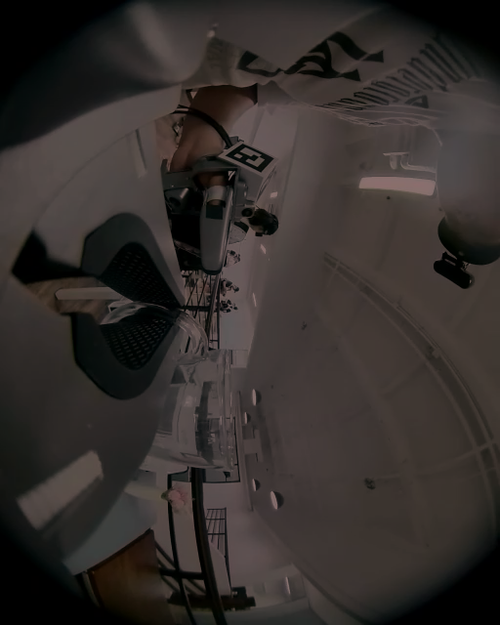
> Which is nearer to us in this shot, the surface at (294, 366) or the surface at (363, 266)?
the surface at (363, 266)
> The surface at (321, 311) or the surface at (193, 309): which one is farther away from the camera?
the surface at (321, 311)
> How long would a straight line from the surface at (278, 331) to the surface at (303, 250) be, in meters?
2.50 m
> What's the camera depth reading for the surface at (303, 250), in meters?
3.27 m
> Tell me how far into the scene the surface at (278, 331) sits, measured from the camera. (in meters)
4.61 m
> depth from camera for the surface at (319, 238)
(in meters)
3.07 m
